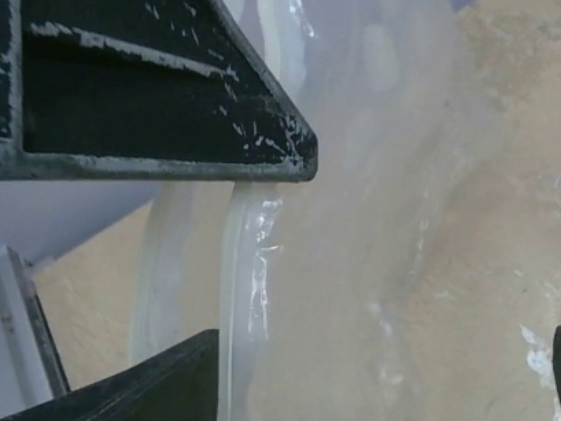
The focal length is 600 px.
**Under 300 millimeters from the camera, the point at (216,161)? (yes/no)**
Yes

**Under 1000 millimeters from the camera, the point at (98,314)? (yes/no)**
Yes

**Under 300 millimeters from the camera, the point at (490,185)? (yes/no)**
No

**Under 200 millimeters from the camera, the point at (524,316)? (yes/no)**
No

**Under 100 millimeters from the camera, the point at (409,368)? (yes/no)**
No

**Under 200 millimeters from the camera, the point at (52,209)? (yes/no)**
No

